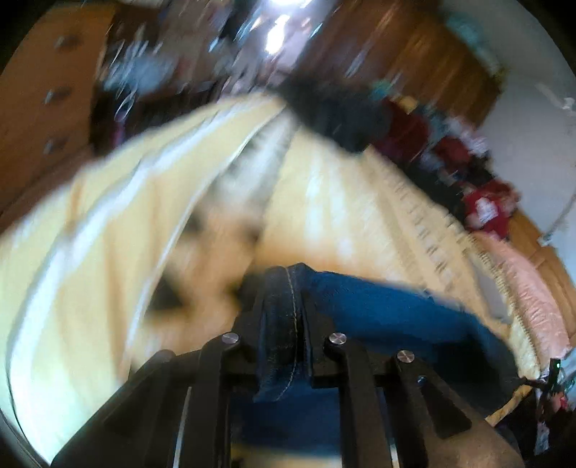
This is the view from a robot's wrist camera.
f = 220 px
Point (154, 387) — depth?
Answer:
Approx. 0.05 m
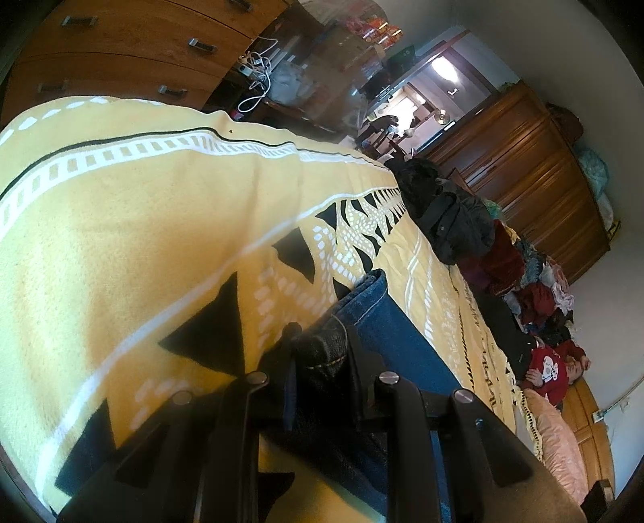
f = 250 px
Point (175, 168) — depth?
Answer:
Approx. 0.09 m
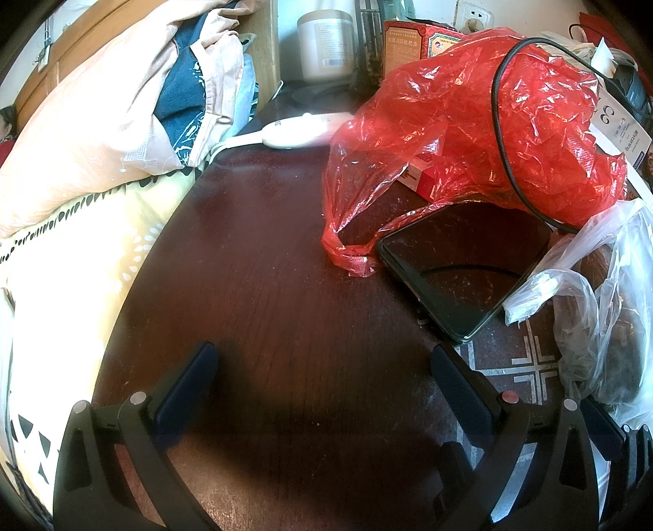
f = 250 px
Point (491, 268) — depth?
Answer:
Approx. 0.12 m
